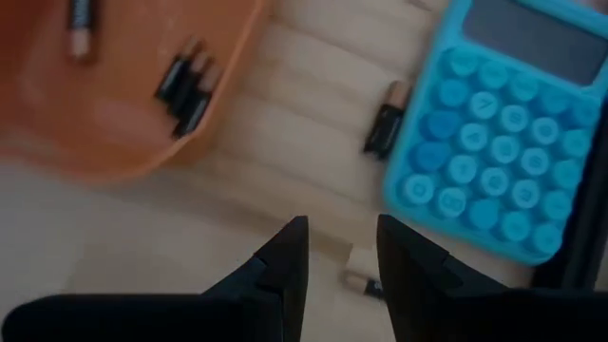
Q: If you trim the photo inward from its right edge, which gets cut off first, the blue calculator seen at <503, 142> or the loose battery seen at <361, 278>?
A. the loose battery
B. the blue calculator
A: B
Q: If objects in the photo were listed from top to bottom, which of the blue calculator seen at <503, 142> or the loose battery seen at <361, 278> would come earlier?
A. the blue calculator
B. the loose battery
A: A
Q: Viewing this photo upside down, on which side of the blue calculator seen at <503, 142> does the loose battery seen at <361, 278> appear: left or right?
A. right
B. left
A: A
